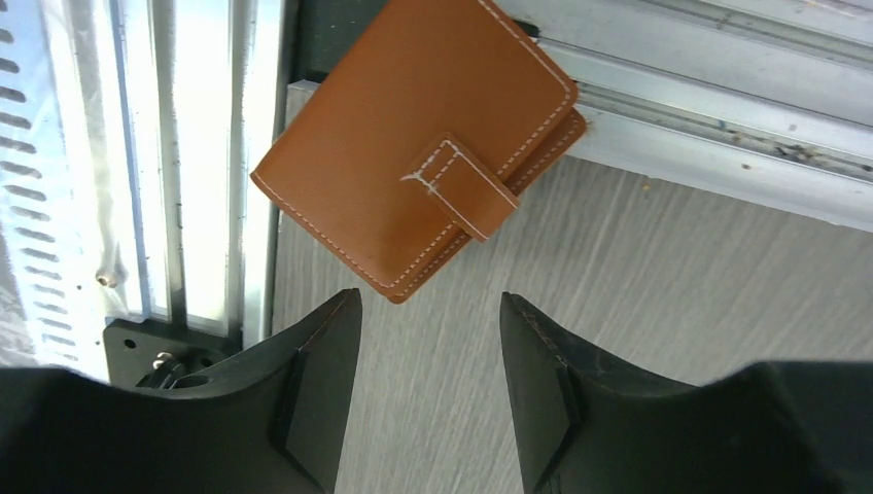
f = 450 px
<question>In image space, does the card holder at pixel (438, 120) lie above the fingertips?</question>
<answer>Yes.</answer>
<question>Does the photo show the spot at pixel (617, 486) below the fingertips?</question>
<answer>Yes.</answer>
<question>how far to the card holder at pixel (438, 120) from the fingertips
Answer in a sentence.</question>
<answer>The card holder at pixel (438, 120) is located 2.5 inches from the end effector's fingertips.</answer>
